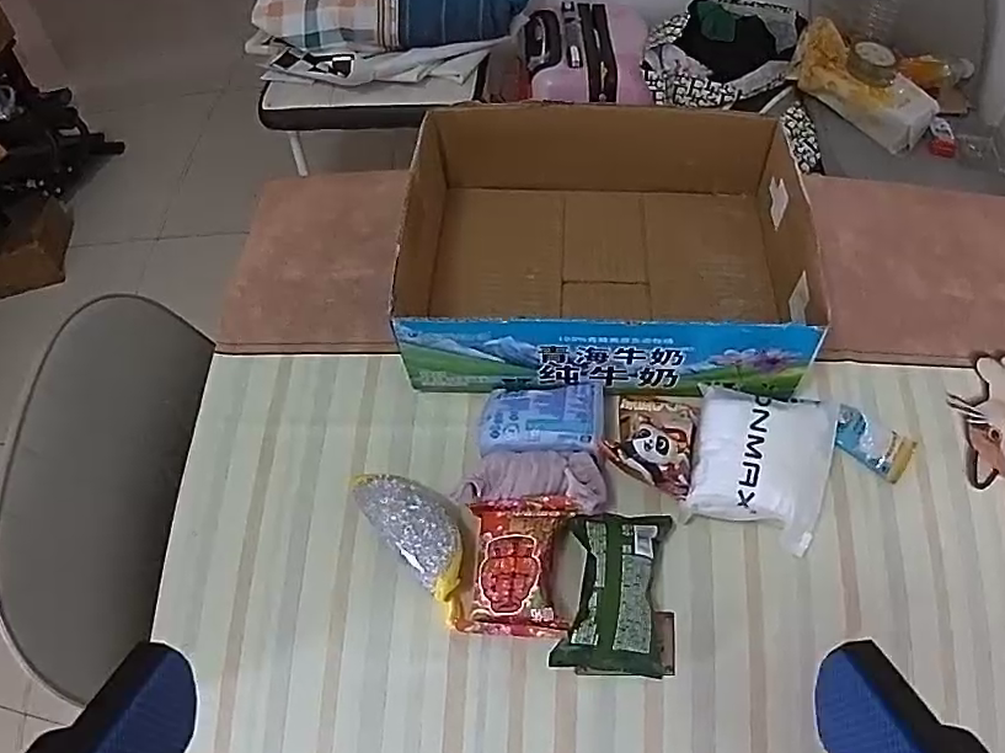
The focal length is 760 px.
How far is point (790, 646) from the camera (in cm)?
52.6
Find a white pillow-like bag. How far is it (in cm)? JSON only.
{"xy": [749, 468], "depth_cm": 53.7}
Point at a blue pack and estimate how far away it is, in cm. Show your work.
Pixel: (541, 418)
Endpoints: (479, 419), (601, 417)
Span in pixels = √((601 − 479)² + (419 − 417)²) = 122 px
Actual span ≈ 9.4 cm
Depth = focal length × actual span / span in pixels = 760 × 9.4 / 122 = 58.6 cm
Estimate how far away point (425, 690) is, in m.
0.530
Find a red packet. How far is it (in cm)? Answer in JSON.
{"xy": [513, 570], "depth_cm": 53.1}
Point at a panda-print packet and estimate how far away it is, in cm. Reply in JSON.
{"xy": [655, 443], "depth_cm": 56.6}
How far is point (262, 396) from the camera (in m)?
0.656
